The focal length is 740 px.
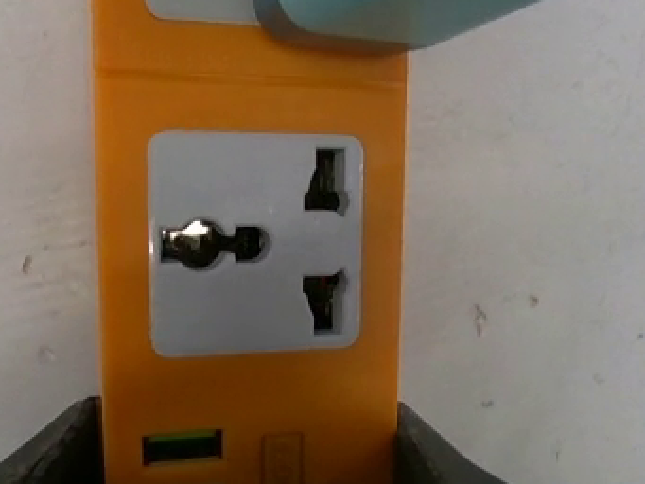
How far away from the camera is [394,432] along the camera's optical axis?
124 mm

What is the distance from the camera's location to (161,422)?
11.0 centimetres

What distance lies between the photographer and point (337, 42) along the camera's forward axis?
4.18 inches

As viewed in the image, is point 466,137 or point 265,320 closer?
point 265,320

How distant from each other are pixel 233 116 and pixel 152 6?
0.019 m

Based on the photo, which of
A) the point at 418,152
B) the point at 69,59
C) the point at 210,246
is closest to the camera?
the point at 210,246

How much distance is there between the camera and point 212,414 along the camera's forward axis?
11.2 centimetres

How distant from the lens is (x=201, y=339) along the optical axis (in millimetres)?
111

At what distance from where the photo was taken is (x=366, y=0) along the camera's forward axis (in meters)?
0.087

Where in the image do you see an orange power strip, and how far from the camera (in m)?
(248,307), 0.113 m

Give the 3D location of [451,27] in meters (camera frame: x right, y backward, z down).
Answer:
(0.016, -0.094, -0.027)

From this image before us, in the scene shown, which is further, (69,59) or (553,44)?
(553,44)

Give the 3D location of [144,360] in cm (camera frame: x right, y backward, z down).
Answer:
(-2.7, -10.8, 1.8)

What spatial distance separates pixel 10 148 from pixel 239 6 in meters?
0.067

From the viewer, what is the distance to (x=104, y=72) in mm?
103

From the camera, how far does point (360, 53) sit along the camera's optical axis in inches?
4.47

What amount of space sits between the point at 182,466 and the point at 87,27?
95mm

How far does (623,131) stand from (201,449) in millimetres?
136
